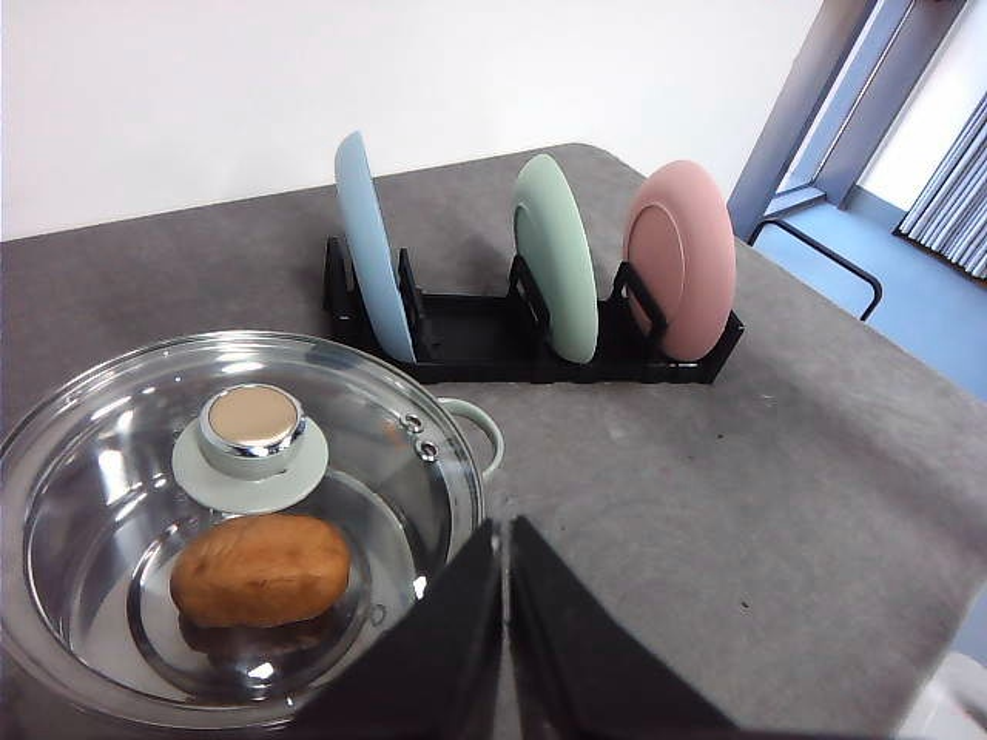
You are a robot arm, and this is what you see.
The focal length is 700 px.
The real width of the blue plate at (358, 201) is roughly 2.9 cm.
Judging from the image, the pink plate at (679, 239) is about 17.3 cm long.
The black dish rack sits 71.1 cm from the camera.
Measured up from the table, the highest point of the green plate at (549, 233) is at 19.6 cm.
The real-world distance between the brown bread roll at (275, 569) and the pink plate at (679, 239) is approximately 45.6 cm.
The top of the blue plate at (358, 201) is 19.5 cm above the table.
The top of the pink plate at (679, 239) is 20.4 cm above the table.
